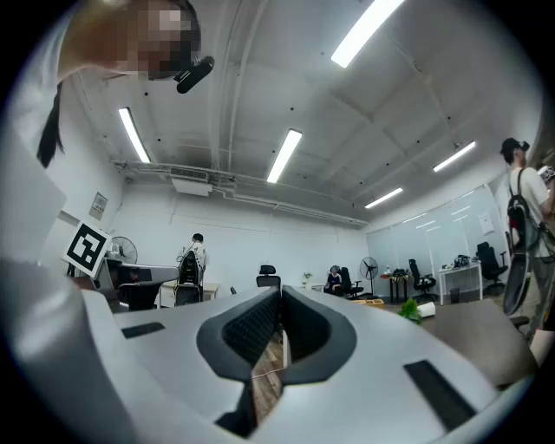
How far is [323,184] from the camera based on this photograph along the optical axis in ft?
13.202

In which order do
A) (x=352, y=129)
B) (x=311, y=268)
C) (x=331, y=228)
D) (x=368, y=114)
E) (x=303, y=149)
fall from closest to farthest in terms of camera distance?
1. (x=368, y=114)
2. (x=352, y=129)
3. (x=303, y=149)
4. (x=311, y=268)
5. (x=331, y=228)

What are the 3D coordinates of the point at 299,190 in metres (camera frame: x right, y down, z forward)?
(0.599, -0.998, 3.986)

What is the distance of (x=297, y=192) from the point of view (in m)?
4.045

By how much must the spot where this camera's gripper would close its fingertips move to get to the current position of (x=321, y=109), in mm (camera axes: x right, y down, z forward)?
(754, -2116, 1793)

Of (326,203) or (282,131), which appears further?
(326,203)

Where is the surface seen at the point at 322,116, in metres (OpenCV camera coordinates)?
(0.794, -2.014, 2.030)

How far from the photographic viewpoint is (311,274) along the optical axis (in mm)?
3409

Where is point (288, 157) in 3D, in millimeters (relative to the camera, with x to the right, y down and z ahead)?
(126, -1033, 1951)

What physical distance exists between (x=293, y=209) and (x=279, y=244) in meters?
1.023

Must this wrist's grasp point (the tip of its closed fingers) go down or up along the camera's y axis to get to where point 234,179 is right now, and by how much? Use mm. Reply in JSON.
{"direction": "up", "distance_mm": 914}

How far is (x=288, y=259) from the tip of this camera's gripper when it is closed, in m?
3.484

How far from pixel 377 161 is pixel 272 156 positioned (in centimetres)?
284.6

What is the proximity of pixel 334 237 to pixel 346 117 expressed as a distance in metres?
3.446

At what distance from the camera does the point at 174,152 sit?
2.365m

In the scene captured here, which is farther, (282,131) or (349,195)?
(349,195)

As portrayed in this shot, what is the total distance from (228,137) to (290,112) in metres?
1.337

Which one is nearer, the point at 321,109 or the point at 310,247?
the point at 321,109

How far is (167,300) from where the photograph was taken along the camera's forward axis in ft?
4.885

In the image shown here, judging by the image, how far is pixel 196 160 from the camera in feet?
8.976

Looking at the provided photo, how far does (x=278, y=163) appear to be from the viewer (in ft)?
6.835

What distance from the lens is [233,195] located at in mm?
2919

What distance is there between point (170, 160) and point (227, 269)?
10.207 feet

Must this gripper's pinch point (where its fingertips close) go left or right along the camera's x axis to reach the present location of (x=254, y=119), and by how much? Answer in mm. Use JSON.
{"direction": "left", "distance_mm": 481}

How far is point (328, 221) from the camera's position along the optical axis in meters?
4.373

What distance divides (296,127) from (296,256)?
3129 millimetres

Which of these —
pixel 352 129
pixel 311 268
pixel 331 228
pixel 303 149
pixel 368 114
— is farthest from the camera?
pixel 331 228
